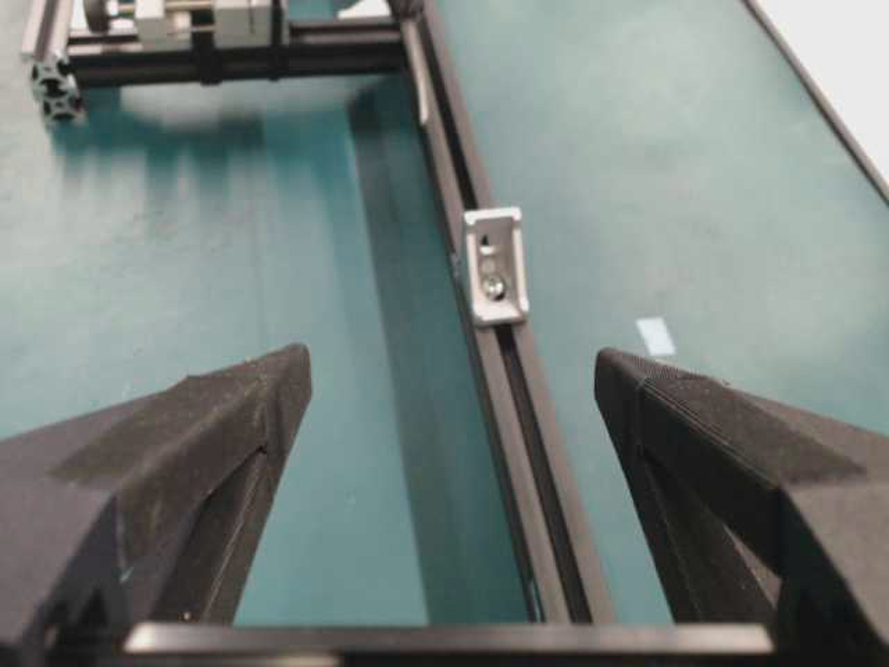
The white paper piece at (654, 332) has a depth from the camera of 35 cm.
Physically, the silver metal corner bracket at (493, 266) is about 4 cm in length.
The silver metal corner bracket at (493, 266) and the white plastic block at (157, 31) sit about 19 cm from each other.
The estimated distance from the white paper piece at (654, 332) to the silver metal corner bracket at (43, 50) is 29 cm.
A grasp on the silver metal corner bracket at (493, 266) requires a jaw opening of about 2 cm.
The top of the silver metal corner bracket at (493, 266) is 6 cm above the tabletop.
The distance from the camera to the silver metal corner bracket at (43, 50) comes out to 39 cm.
